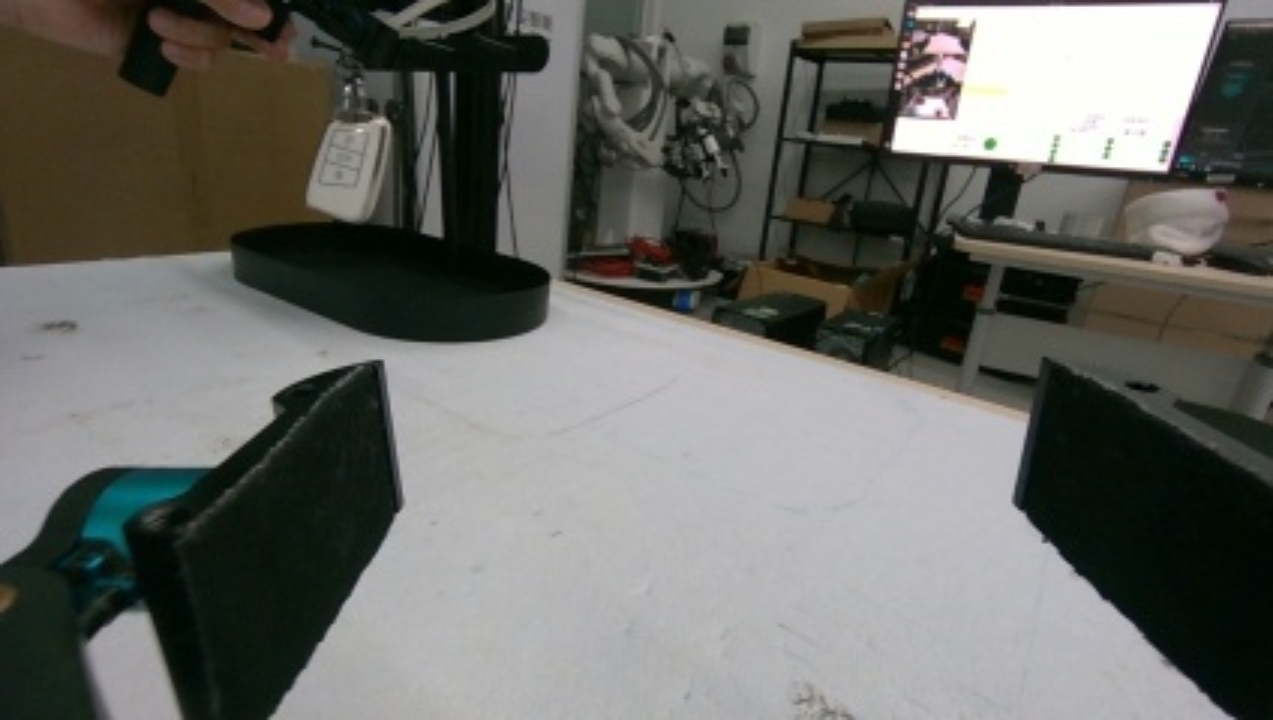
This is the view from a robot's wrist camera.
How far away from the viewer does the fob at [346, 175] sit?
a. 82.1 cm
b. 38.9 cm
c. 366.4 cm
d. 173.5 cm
b. 38.9 cm
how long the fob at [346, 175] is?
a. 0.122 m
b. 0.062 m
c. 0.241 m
b. 0.062 m
